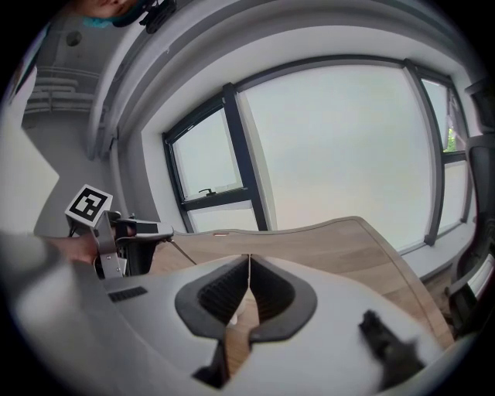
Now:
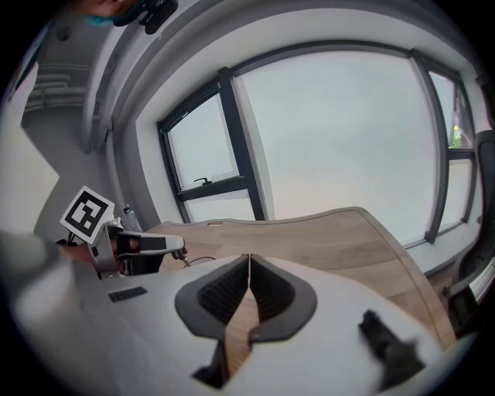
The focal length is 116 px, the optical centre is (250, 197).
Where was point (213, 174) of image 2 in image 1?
[217, 185]
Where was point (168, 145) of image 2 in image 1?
[172, 155]
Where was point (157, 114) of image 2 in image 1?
[162, 125]
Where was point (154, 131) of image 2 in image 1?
[159, 142]
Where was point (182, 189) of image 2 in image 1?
[186, 199]
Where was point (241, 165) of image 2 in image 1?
[245, 177]
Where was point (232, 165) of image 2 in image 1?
[236, 177]
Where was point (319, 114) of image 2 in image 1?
[318, 128]
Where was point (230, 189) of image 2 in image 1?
[233, 200]
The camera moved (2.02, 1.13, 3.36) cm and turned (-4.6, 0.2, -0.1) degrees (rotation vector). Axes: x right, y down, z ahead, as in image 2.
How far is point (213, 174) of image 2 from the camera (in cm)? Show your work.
Same point in image 1: (217, 185)
Lens distortion: small
With the camera's turn undone = (217, 185) rotated by (4.6, -0.2, 0.1) degrees = (216, 175)
Disparity in x = 216 − 213 = 3 px, too small to triangulate
Depth by eye ≈ 101.4 cm
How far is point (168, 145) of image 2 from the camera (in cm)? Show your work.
Same point in image 1: (172, 155)
Lens distortion: too large to triangulate
Depth by eye ≈ 105.8 cm
